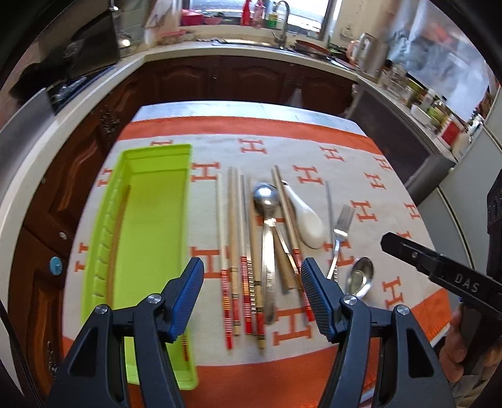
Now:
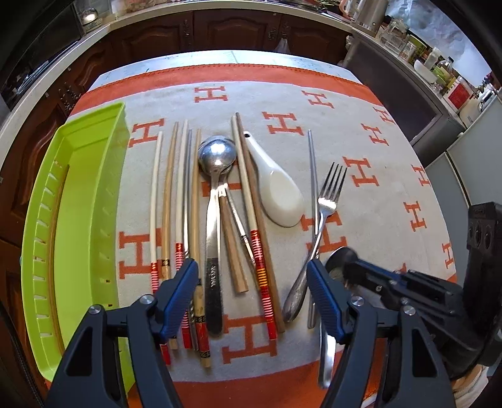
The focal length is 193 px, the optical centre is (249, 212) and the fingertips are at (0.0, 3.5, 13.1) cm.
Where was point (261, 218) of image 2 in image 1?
[299, 241]
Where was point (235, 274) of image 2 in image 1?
[283, 278]
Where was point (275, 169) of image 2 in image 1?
[306, 209]
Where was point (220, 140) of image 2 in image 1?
[266, 186]
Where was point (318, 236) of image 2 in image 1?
[335, 255]
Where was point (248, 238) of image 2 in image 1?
[292, 254]
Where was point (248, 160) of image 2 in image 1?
[287, 202]
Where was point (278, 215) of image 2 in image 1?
[309, 240]
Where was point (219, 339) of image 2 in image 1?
[271, 325]
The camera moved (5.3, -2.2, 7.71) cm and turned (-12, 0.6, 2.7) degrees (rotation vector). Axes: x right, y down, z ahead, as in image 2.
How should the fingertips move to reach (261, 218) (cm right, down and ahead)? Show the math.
In image 1: (299, 241)
Lens distortion: small
With the camera's turn undone = (299, 241) rotated by (12, -0.6, -2.7) degrees = (297, 198)
Parallax in x = 297 - 261 = 36 px
Pixels from centre = 297 - 249 = 48 px
Depth = (focal length * move right - pixels from centre * move ahead) / parallax = (193 * 5.3 - 48 * 7.71) / 36 = (1022.9 - 370.08) / 36 = 652.82 / 36 = 18.1 cm
Right of the camera = (x - centre x) * depth / focal length = (261 - 249) * 18.1 / 193 = 1.1 cm
Down from the camera = (y - centre y) * depth / focal length = (218 - 212) * 18.1 / 193 = 0.6 cm
Offset = (right, down, depth) - fingertips = (1.1, 0.6, 18.1) - (0.0, 3.5, 13.1) = (1.1, -2.9, 5.0) cm
Between the fingers? no
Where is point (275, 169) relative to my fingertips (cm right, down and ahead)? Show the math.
In image 1: (306, 209)
Lens distortion: too large to triangulate
Depth by eye: about 18.0 cm
Right of the camera = (x - centre x) * depth / focal length = (275 - 249) * 18.0 / 193 = 2.4 cm
Down from the camera = (y - centre y) * depth / focal length = (169 - 212) * 18.0 / 193 = -4.0 cm
Offset = (right, down, depth) - fingertips = (2.4, -4.0, 18.0) - (0.0, 3.5, 13.1) = (2.4, -7.5, 4.9) cm
Between the fingers? no
